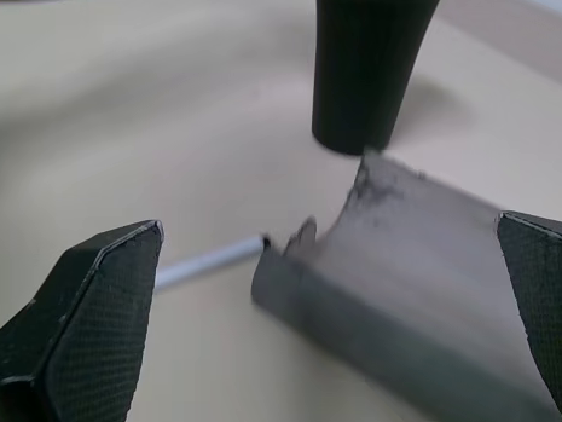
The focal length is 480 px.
closest to lens, point (x=337, y=385) or point (x=520, y=248):
point (x=520, y=248)
point (x=39, y=300) camera depth (millimeters):
65
camera range to point (x=143, y=269) (millimeters):
90
3D distance between point (x=116, y=336) and point (x=143, y=269) (millimeters):
17
camera-to-point (x=131, y=247) distance (millimeters):
84
depth to point (x=116, y=336) (millimeters):
75
